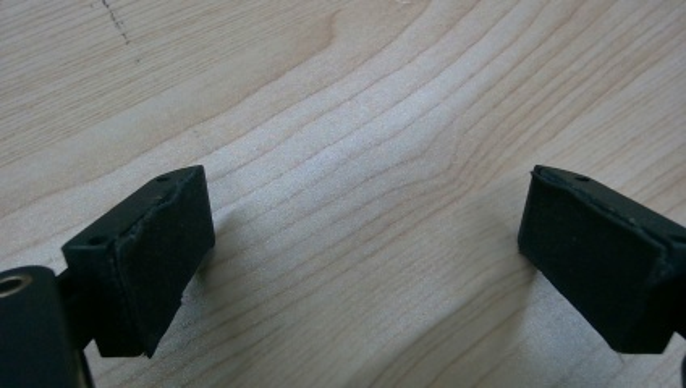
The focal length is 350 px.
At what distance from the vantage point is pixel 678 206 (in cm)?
10.5

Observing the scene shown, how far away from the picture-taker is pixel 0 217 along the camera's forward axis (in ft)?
0.330

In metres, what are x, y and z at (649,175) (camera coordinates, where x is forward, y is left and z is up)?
(0.109, -0.096, 0.006)

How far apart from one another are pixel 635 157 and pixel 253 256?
0.123m

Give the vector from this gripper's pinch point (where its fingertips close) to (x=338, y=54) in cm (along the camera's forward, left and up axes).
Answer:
(1.5, 1.1, 5.2)

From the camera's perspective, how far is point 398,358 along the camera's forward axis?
8.8 centimetres

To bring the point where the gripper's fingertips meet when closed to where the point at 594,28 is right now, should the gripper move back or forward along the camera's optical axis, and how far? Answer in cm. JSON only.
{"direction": "forward", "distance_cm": 2.2}

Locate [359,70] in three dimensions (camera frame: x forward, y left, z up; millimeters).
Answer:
(123, -6, 44)

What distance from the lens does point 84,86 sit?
119mm

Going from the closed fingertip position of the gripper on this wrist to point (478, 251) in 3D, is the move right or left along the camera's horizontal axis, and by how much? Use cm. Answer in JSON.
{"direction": "right", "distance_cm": 2.8}

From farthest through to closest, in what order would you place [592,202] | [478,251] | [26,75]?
[26,75] → [478,251] → [592,202]

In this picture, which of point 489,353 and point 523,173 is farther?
point 523,173

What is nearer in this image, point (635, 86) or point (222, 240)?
point (222, 240)

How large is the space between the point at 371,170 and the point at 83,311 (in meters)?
0.077

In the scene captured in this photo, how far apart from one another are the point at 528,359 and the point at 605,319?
1.07 inches

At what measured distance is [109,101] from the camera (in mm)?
117

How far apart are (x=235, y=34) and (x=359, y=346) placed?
0.376 feet

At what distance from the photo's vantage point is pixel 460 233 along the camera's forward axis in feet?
0.330

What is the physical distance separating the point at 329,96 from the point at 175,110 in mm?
51

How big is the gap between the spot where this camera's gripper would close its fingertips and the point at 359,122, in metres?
0.026

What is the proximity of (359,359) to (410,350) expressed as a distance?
1.3 centimetres

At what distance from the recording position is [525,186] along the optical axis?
0.350ft

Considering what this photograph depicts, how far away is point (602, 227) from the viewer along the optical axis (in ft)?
0.218

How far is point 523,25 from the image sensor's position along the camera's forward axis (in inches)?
5.25

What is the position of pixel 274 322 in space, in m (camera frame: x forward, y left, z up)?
(0.091, 0.018, -0.033)

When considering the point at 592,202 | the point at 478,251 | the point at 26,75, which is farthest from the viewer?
the point at 26,75

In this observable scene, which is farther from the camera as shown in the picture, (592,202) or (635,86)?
(635,86)
